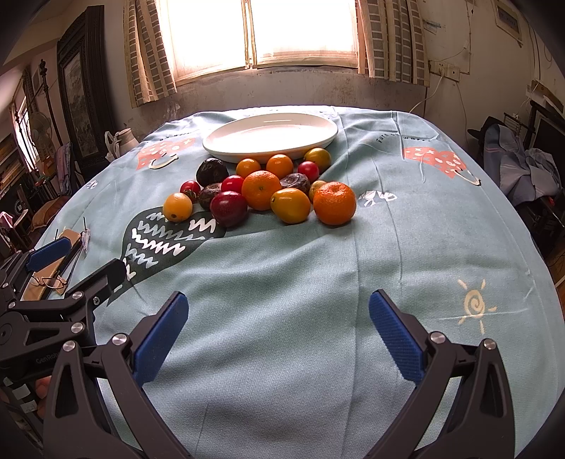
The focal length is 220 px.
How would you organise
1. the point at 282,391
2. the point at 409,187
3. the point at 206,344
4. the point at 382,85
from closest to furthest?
the point at 282,391 → the point at 206,344 → the point at 409,187 → the point at 382,85

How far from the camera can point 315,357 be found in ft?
0.417

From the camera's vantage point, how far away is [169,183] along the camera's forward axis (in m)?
0.333

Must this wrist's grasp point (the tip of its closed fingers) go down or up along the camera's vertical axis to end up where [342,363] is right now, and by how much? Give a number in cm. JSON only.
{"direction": "down", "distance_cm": 5.2}

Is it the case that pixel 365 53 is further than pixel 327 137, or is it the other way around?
pixel 365 53

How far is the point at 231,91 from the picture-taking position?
3.327 feet

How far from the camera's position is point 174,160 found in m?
0.386

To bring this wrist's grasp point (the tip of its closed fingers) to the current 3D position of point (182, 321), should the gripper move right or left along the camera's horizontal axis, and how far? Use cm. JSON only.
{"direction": "left", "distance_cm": 5.3}

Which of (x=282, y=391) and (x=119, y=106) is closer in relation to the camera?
(x=282, y=391)

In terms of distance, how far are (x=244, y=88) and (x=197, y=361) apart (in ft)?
4.071

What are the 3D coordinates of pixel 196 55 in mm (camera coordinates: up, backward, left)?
(1077, -932, 515)

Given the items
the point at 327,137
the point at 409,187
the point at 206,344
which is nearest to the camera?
the point at 206,344

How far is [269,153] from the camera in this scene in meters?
0.296

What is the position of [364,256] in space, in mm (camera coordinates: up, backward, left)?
(-22, -175, -72)

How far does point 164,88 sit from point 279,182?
1218mm

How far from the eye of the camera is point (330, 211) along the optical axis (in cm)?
21.4

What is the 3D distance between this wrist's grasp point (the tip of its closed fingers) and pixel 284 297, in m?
0.036

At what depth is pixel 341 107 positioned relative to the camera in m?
0.594

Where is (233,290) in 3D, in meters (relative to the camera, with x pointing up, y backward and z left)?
(-0.049, -0.170, 0.038)

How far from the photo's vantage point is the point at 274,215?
0.246 meters

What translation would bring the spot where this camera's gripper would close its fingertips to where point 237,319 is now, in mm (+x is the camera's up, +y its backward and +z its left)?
(-32, -25, 34)

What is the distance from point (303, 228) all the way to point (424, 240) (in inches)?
4.89

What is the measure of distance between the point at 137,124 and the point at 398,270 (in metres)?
1.748

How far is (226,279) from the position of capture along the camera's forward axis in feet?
0.577

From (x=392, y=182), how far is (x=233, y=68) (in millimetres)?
1098

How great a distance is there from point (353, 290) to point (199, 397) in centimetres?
13.8

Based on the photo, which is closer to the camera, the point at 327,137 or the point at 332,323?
the point at 332,323
